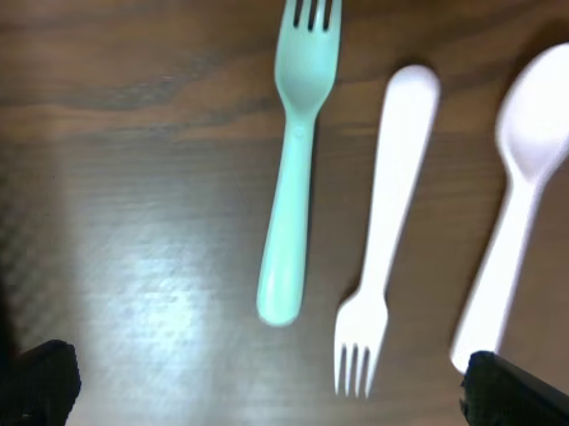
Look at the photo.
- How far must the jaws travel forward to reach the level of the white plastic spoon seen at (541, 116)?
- 10.4 centimetres.
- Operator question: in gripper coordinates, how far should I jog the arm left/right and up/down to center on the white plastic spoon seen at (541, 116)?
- Right: 11.4 centimetres, up: 4.2 centimetres.
